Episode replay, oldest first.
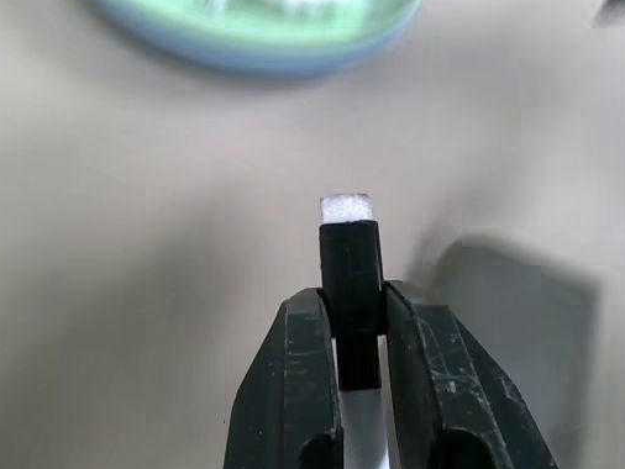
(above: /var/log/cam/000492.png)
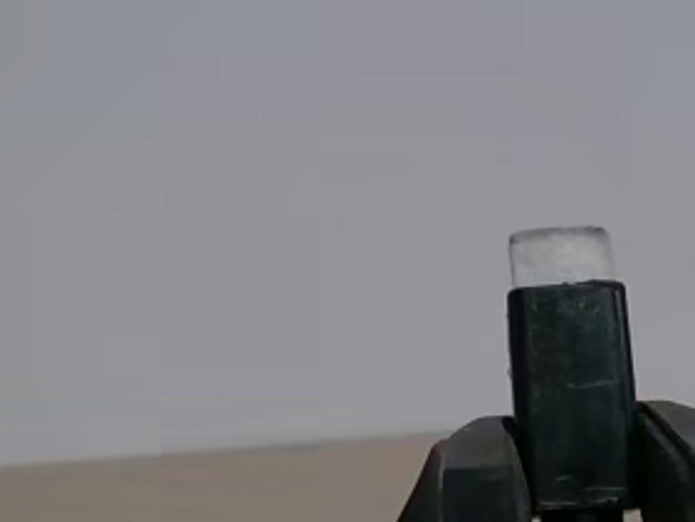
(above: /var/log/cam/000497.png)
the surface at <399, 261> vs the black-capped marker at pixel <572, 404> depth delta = 0.513 meters
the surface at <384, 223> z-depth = 0.604 meters
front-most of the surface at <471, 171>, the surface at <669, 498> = the surface at <669, 498>
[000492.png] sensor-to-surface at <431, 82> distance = 0.262 meters
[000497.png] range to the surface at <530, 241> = 0.105 meters
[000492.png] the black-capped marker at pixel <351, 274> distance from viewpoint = 0.100 meters
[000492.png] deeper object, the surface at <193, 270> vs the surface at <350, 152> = the surface at <350, 152>
